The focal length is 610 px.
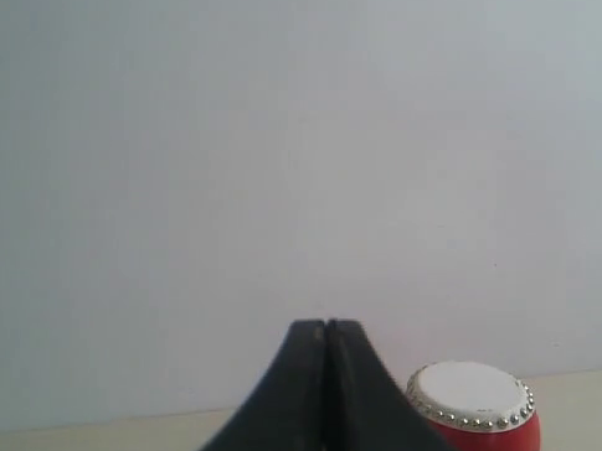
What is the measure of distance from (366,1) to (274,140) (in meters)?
0.18

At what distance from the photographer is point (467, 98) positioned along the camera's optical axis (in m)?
0.71

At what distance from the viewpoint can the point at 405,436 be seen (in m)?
0.08

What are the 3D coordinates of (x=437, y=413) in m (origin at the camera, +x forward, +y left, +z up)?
(0.579, -0.128, -0.176)

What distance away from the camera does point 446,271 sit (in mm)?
771

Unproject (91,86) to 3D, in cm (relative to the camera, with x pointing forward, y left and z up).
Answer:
(64.2, 21.7, 14.5)

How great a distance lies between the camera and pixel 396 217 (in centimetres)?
73.8

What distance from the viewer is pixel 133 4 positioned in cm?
62.6

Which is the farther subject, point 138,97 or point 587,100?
point 587,100

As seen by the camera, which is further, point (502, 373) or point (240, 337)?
point (240, 337)

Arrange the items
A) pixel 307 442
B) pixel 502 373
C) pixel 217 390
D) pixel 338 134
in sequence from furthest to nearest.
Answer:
pixel 217 390 → pixel 338 134 → pixel 502 373 → pixel 307 442

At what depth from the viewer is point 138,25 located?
63.2 cm

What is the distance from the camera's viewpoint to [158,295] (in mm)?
717

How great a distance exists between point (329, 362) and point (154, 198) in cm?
61.1

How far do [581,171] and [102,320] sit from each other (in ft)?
2.00

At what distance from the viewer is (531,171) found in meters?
0.75

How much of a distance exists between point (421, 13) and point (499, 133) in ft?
0.57

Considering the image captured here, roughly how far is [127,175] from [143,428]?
304 millimetres

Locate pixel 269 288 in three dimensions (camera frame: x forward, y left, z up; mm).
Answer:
(737, 37, -75)

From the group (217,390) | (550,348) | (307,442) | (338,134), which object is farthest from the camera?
(550,348)

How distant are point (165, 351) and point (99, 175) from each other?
0.22 metres

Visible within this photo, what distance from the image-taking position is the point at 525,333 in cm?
81.7

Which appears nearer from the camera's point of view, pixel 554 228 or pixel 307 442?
pixel 307 442
